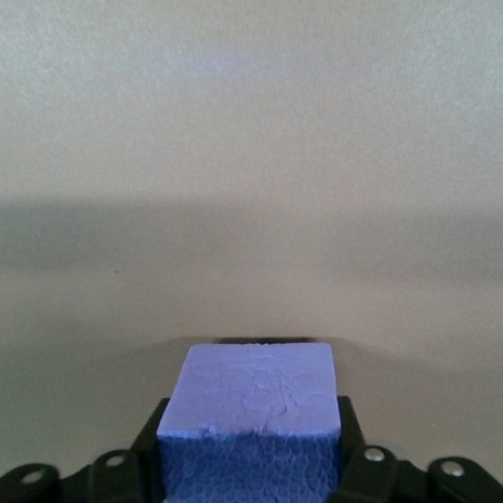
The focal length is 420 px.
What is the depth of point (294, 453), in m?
0.12
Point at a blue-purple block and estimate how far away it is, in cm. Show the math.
Location: (249, 433)
Endpoints: (158, 431), (340, 431)
Span in the image = 340 - 158 = 182 px
Physical span ~ 5.4 cm
Depth = focal length * physical span / span in the image = 420 * 5.4 / 182 = 12.5 cm
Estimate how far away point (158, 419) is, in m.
0.14
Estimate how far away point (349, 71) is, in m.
0.15
